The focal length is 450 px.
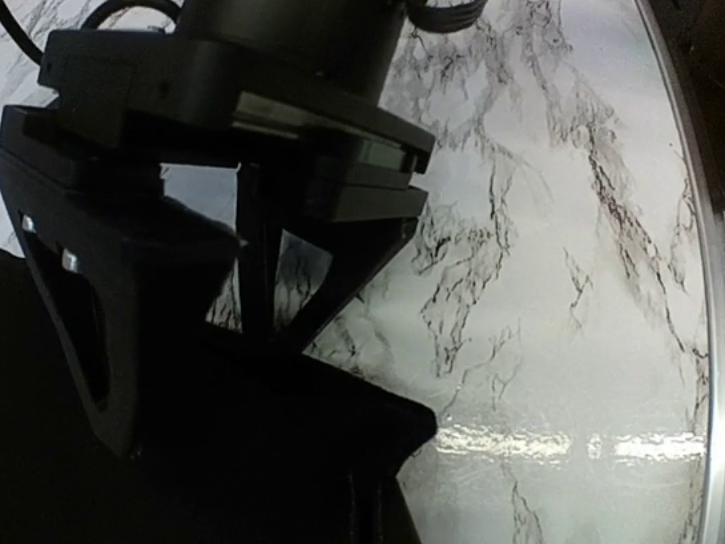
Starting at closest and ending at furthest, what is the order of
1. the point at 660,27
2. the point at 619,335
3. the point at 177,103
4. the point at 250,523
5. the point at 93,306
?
the point at 177,103
the point at 93,306
the point at 250,523
the point at 619,335
the point at 660,27

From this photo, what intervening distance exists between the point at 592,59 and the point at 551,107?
1.94 inches

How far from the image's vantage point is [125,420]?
3.45 inches

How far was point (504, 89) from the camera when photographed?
0.20 m

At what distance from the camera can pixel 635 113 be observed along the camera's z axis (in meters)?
0.19

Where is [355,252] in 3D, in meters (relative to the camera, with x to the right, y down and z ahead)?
(-0.002, -0.007, 0.150)

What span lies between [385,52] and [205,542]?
0.16 m

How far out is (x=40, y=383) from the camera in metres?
0.16

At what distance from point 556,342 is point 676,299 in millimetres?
62

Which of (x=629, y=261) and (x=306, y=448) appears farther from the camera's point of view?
(x=629, y=261)

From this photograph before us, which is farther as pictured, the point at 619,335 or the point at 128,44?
the point at 619,335

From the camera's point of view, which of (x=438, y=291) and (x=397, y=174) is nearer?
(x=397, y=174)

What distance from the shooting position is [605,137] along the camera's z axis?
0.19 metres

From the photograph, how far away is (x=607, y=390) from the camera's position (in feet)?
0.51

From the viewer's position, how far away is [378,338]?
0.565ft

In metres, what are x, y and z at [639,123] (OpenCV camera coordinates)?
(0.141, -0.075, 0.190)

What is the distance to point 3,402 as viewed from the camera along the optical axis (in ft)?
0.51

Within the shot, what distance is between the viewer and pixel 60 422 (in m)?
0.15

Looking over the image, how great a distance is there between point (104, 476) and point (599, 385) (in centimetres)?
19.7

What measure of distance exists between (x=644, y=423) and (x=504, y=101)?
15.9cm

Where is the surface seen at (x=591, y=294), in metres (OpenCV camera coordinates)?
(0.093, 0.010, 0.167)

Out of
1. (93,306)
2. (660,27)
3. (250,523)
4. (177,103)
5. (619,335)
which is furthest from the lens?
(660,27)

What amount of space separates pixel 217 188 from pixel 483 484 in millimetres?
172
